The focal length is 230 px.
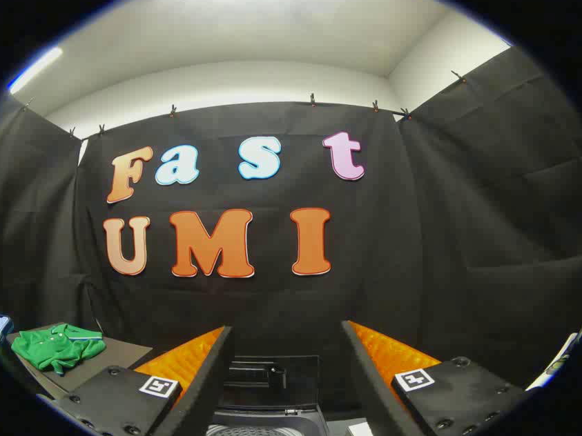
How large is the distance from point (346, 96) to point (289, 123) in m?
0.71

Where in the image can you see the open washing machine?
(262, 435)

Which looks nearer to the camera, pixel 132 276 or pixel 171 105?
pixel 132 276

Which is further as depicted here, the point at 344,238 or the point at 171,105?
the point at 171,105

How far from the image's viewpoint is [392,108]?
1.60 meters

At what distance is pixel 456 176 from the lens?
1054mm

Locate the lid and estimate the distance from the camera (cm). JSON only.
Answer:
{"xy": [270, 380], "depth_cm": 46.8}

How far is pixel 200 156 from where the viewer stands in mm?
1207

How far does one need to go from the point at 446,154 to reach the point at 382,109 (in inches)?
25.83

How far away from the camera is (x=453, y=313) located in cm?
92.5

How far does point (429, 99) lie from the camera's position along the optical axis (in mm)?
1151

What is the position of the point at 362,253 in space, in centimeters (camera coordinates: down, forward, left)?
(20.5, 111.7, -37.3)

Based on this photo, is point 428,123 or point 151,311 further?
point 428,123

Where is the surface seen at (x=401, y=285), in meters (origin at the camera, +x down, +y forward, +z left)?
(0.414, 1.098, -0.618)

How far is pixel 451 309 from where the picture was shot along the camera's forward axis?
94.7 centimetres

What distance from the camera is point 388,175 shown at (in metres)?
1.26

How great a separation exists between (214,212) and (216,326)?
26.16 inches

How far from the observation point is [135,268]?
99.9 centimetres

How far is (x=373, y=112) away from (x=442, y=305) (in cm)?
155.6

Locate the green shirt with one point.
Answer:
[58,348]

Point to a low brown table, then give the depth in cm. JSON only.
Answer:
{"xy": [117, 356], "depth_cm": 34.9}
